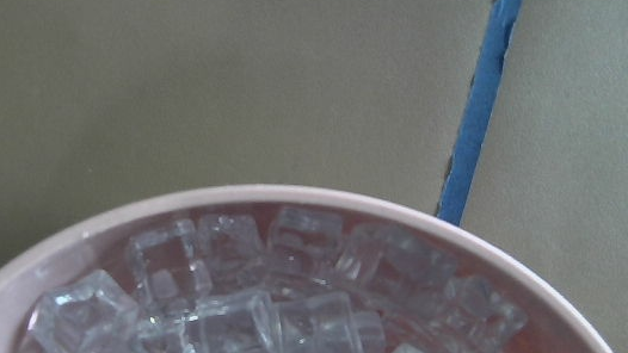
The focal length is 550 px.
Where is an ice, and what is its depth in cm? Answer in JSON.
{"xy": [82, 320], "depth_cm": 17.0}
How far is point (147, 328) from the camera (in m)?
0.174
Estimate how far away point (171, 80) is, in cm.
21.6
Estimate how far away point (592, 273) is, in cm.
22.2
